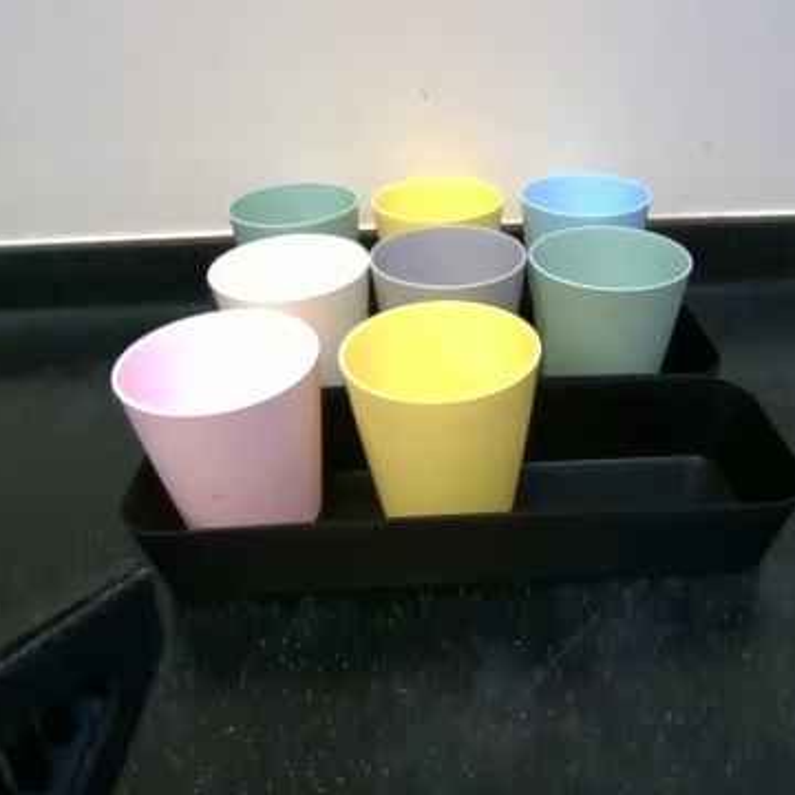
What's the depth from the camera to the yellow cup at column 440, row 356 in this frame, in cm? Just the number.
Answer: 30.0
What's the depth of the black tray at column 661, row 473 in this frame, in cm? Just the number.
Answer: 34.5
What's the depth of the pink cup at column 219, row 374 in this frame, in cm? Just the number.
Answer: 29.0
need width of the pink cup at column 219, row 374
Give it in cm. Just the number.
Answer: 6.6
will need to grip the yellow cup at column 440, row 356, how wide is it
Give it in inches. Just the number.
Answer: 2.5
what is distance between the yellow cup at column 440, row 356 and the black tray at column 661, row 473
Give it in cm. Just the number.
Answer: 12.6
